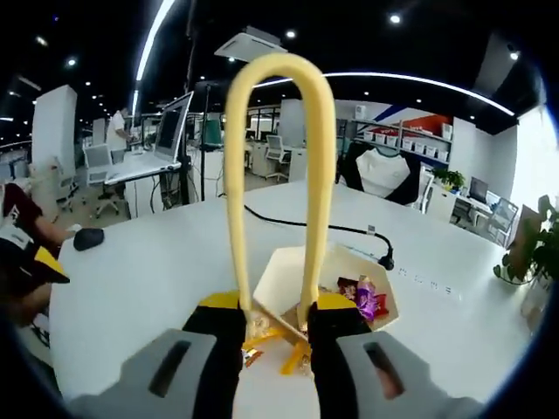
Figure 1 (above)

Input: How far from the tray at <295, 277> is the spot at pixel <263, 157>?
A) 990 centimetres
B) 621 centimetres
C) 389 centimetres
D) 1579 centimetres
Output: C) 389 centimetres
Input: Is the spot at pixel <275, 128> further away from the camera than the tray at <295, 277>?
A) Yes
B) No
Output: A) Yes
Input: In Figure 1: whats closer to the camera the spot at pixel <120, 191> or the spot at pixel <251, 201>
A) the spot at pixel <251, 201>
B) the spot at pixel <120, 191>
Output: A) the spot at pixel <251, 201>
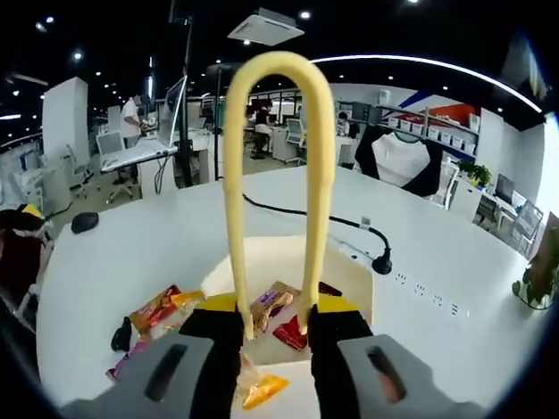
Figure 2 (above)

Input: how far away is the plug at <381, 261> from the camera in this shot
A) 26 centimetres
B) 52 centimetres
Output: A) 26 centimetres
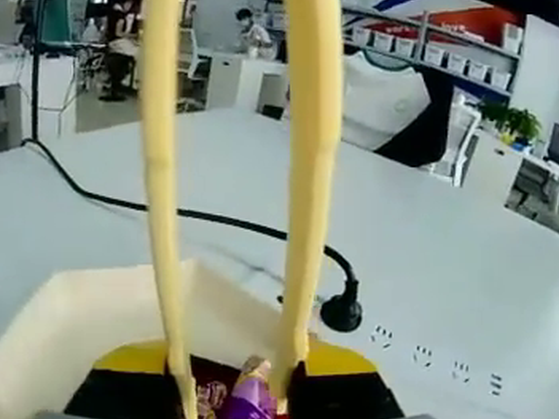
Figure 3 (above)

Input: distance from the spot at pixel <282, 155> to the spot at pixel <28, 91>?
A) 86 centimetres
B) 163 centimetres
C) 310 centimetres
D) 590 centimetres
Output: B) 163 centimetres
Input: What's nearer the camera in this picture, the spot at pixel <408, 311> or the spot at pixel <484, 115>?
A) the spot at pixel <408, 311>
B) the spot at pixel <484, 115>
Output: A) the spot at pixel <408, 311>
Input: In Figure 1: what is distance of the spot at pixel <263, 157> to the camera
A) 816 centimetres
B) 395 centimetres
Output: B) 395 centimetres
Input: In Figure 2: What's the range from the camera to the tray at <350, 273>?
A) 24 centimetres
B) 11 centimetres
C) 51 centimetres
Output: A) 24 centimetres
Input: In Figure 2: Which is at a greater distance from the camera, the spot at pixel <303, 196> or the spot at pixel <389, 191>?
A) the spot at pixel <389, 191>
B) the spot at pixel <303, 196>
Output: A) the spot at pixel <389, 191>
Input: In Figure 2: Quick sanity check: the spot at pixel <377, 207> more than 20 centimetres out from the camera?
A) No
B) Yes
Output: B) Yes
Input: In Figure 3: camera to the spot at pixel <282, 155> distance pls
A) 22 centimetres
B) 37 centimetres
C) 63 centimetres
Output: C) 63 centimetres
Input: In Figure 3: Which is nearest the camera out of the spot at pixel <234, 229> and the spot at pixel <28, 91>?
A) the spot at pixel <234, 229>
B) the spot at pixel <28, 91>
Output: A) the spot at pixel <234, 229>
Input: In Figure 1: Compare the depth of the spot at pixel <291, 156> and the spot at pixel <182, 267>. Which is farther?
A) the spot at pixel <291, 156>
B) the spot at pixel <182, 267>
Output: A) the spot at pixel <291, 156>
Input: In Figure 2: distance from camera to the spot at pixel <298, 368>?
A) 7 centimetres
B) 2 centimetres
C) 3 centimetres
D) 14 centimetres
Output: D) 14 centimetres
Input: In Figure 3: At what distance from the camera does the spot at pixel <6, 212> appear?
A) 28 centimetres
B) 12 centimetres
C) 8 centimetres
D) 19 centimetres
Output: A) 28 centimetres
